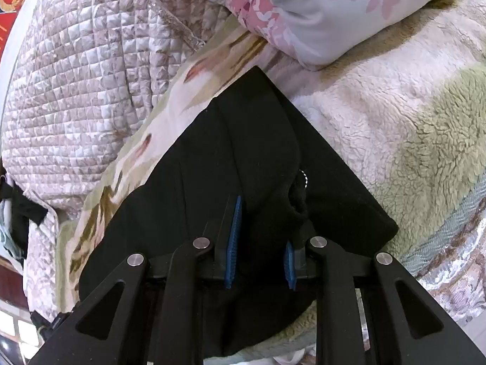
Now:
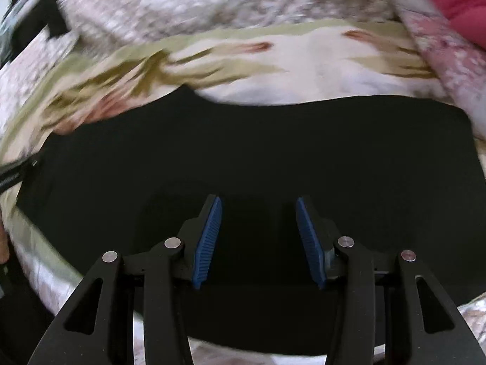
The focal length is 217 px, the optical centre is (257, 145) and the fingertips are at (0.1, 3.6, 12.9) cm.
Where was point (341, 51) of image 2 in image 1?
[181, 104]
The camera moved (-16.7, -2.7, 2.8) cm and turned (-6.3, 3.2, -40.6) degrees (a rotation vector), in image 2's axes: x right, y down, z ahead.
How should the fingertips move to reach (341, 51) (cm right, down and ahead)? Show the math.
In image 1: (181, 104)
Lens distortion: too large to triangulate
Depth ≈ 26.1 cm
Right of the camera ≈ 11.5 cm
Down from the camera ≈ -12.9 cm
Offset = (right, down, depth) - fingertips = (11.5, -12.9, 26.1) - (0.1, 3.6, 12.9) = (11.4, -16.5, 13.2) cm
Between the fingers? no
